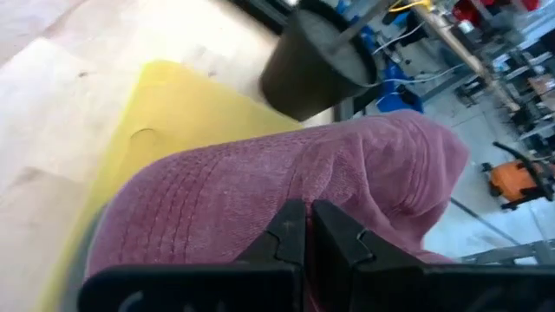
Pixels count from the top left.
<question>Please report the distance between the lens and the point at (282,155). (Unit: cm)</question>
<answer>Roughly 12.6cm.</answer>
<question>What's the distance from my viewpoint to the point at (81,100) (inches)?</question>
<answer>Roughly 8.1in.</answer>
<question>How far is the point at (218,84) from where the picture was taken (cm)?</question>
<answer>Roughly 29.7cm.</answer>
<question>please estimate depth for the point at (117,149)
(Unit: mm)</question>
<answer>Roughly 206mm.</answer>
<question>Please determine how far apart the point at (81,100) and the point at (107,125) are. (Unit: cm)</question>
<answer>Roughly 2.6cm.</answer>
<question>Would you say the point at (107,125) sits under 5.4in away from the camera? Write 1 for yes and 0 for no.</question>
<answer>0</answer>
